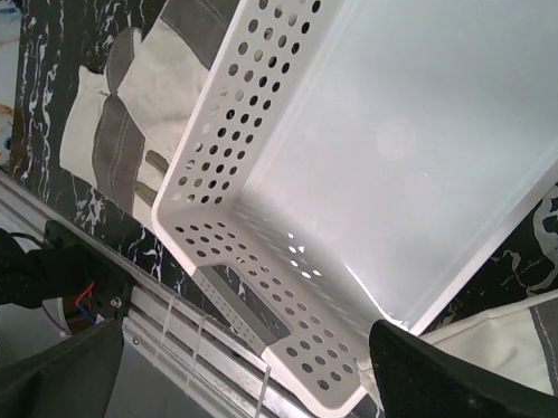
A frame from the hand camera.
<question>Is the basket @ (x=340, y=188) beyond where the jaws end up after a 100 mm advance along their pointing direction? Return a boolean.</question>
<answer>True</answer>
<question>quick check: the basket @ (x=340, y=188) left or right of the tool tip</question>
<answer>Right, as far as I can tell.</answer>
